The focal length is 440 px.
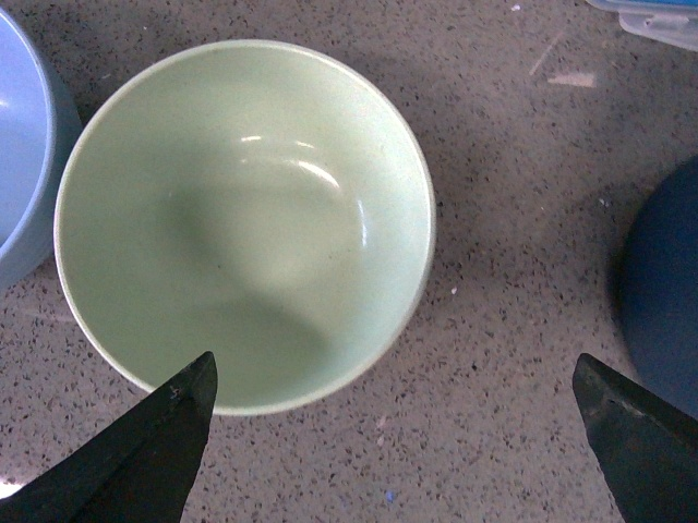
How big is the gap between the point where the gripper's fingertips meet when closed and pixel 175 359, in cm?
9.8

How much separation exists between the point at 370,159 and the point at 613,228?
125mm

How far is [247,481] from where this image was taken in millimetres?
195

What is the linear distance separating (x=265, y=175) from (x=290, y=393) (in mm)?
105

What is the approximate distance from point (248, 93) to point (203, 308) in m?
0.097

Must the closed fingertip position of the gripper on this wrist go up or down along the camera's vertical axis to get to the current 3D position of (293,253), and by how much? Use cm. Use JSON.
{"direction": "up", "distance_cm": 2.9}

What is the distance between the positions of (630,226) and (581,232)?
24 millimetres

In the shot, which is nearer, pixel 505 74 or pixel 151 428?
pixel 151 428

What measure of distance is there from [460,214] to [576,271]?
6.1cm

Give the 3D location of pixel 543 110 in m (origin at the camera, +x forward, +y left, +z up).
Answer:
(0.213, -0.096, 0.077)

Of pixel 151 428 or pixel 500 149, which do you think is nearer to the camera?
pixel 151 428

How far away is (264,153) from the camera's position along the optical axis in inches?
7.90

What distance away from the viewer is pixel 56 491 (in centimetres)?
6.0

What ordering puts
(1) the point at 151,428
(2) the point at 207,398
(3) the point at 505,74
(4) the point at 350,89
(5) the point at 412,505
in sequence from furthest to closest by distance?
(3) the point at 505,74
(5) the point at 412,505
(4) the point at 350,89
(2) the point at 207,398
(1) the point at 151,428

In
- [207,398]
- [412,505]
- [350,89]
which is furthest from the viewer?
[412,505]

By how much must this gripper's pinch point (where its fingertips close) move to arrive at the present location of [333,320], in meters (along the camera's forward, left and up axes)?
(0.095, 0.015, -0.002)

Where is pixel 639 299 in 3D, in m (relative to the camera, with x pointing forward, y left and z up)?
(0.186, -0.125, -0.014)

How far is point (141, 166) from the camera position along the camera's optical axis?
0.173 m

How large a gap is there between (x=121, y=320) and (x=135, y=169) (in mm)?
60

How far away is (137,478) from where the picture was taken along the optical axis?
0.227 feet

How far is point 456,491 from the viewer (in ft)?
0.639

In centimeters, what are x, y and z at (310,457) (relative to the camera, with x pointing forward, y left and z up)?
(19.7, 1.8, -8.7)

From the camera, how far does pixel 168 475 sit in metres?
0.079

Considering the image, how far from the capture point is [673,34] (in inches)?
8.05

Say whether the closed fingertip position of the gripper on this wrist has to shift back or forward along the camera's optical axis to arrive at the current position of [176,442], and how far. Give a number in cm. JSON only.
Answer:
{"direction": "back", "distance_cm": 2.0}

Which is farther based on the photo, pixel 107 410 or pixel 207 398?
pixel 107 410

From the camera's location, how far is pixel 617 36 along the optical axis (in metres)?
0.217
